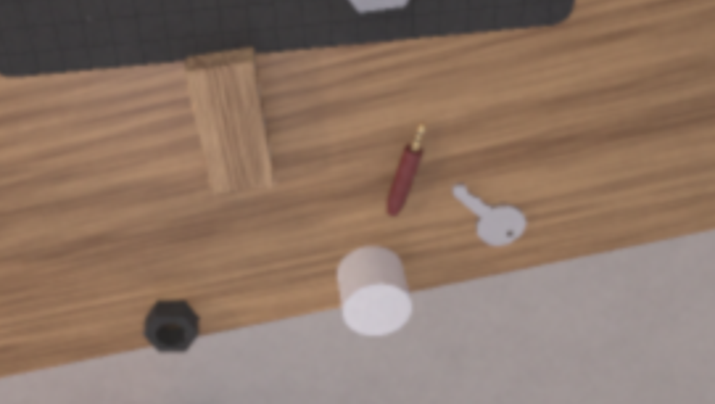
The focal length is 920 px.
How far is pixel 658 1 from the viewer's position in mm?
410

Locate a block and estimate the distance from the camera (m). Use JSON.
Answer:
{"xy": [230, 120], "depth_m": 0.400}

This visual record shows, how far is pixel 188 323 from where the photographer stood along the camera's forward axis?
0.47 meters

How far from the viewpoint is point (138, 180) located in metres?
0.43

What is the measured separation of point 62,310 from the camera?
47.3 cm

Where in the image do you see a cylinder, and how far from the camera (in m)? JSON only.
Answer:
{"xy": [373, 291], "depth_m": 0.449}

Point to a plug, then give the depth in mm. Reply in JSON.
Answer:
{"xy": [404, 172], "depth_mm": 436}

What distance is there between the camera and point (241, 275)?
0.47 meters
